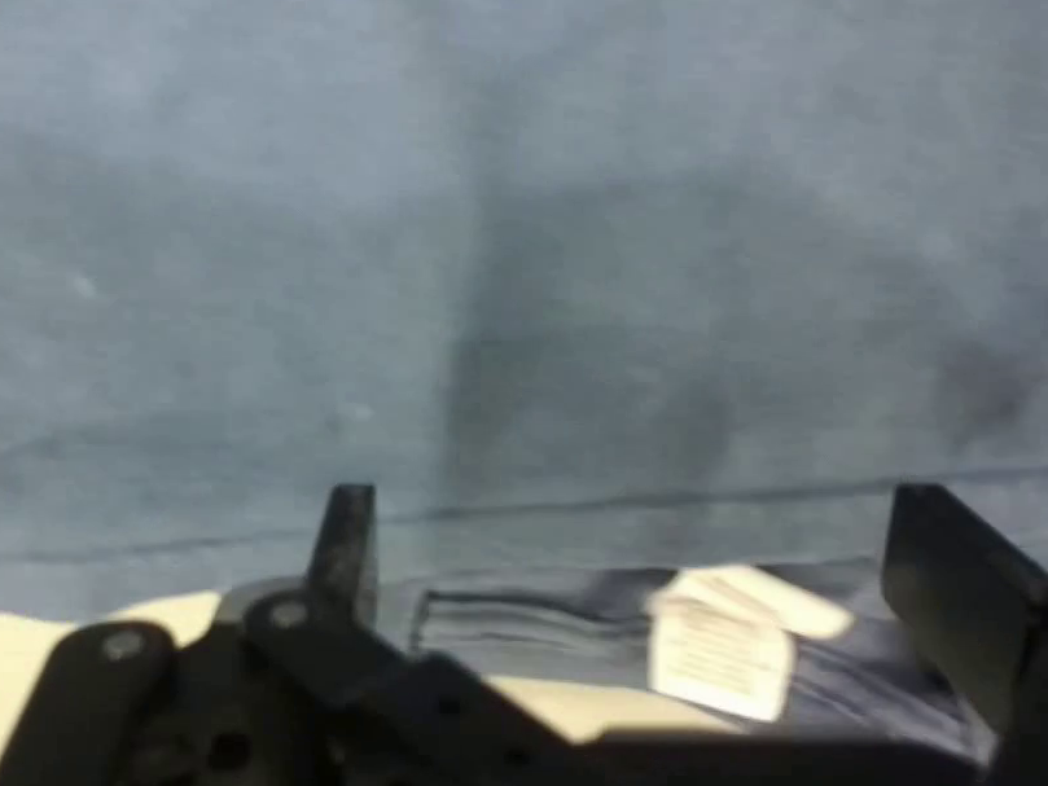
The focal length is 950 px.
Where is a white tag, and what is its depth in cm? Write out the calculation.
Position in the image: (722, 662)
Opposite edges: (649, 636), (790, 677)
Apparent size = sqrt((790 - 649)^2 + (677 - 636)^2) = 147 px
Actual size ≈ 3.2 cm
Depth = focal length * actual size / apparent size = 950 * 3.2 / 147 = 20.7 cm
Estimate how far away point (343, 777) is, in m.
0.10
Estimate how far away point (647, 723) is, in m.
0.23
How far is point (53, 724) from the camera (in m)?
0.10
